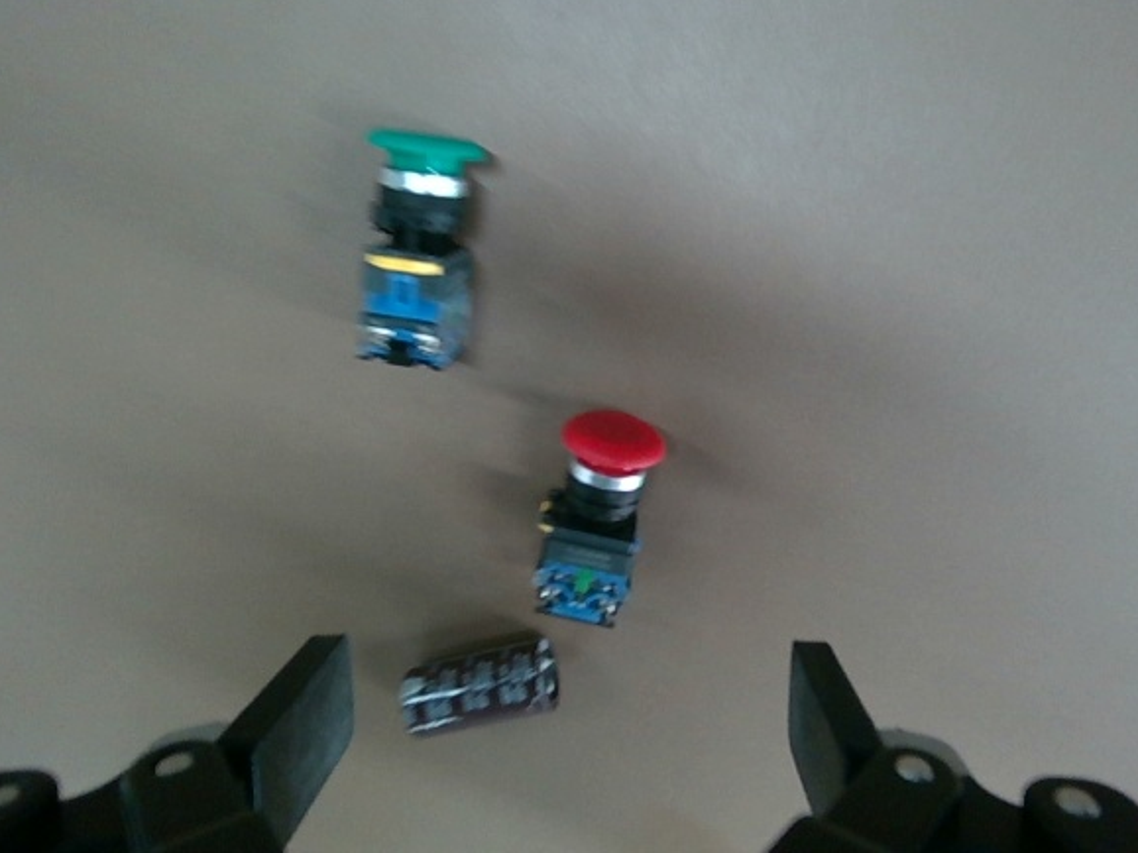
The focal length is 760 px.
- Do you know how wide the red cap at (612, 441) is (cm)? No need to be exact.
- 4 cm
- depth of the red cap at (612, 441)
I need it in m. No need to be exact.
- 0.28 m
